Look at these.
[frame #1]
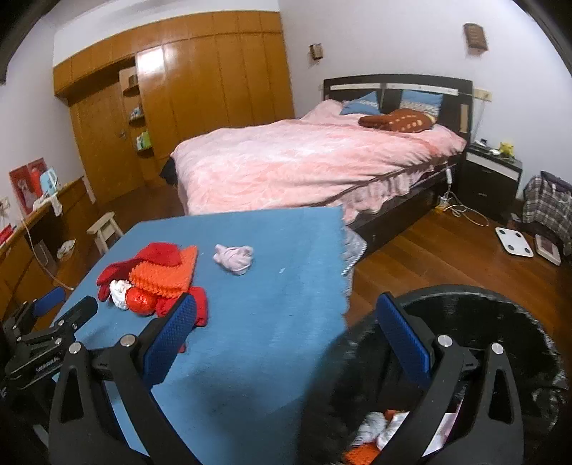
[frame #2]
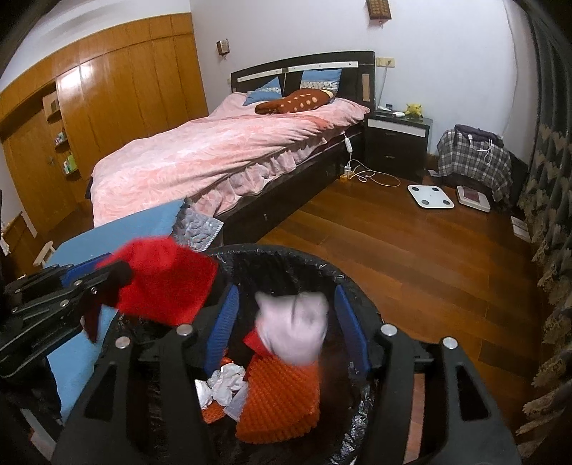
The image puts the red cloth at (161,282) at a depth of 16 cm.
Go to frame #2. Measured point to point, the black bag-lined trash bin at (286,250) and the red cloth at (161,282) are 18 cm apart.
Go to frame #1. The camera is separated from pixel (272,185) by 69 cm.
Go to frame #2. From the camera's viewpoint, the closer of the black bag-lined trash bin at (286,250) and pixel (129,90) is the black bag-lined trash bin at (286,250).
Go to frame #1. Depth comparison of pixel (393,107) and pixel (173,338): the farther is pixel (393,107).
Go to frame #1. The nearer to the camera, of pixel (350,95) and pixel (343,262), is pixel (343,262).
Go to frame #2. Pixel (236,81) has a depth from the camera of 233 cm.
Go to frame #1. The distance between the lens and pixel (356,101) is 193 cm.
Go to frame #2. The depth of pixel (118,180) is 68 cm.
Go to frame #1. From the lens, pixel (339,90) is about 224 cm away.
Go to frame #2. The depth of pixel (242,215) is 97 cm.
